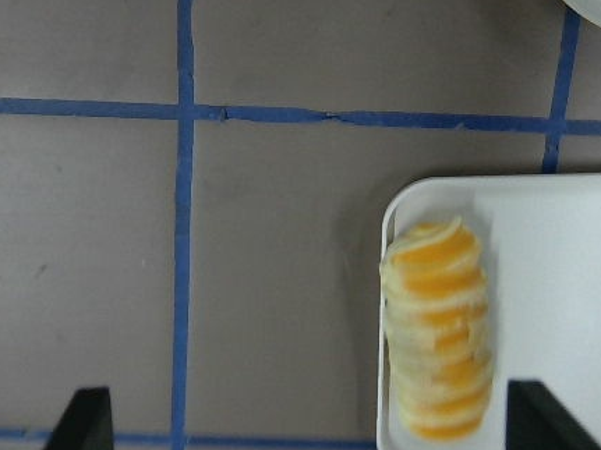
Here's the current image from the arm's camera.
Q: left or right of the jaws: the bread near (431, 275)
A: right
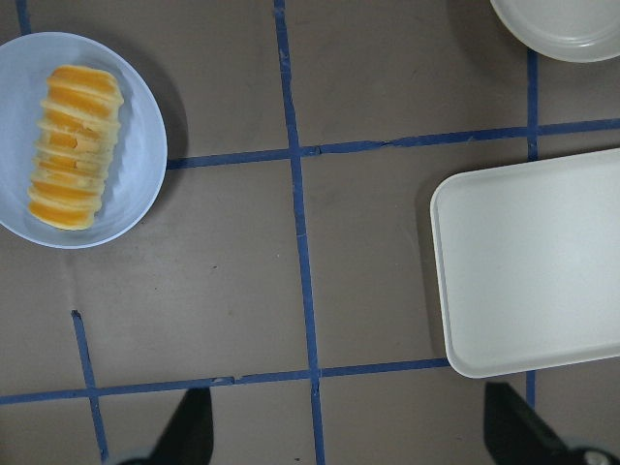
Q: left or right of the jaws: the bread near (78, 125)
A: left
